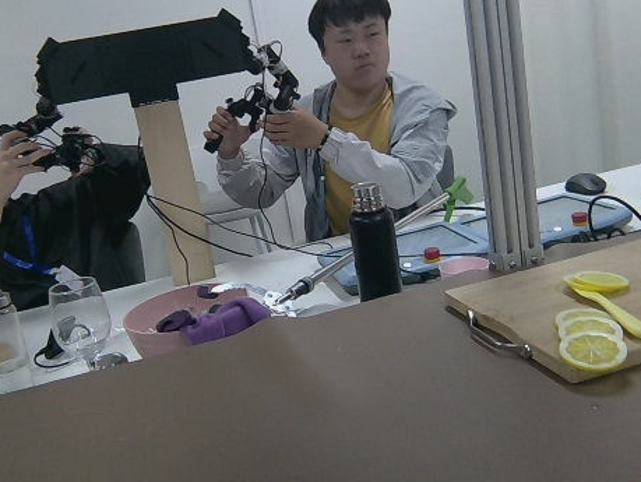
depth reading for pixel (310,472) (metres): 0.54
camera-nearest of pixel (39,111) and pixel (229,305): pixel (229,305)
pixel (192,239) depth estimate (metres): 1.38
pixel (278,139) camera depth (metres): 1.45
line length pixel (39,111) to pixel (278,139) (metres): 0.51
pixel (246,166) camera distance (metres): 1.70
